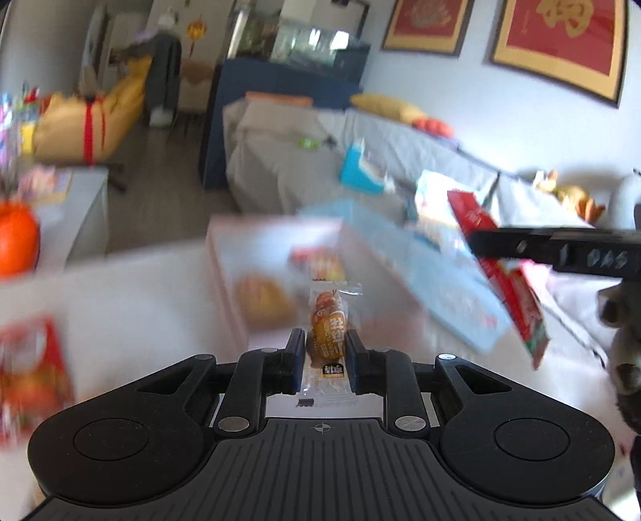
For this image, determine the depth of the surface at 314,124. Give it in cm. 164.2 centimeters
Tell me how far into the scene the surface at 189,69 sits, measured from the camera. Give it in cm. 223.9 centimeters
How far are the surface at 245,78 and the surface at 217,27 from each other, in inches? 133.6 inches
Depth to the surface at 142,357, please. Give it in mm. 232 millimeters
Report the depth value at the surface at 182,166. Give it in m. 2.112 meters
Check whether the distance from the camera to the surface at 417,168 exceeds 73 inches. No
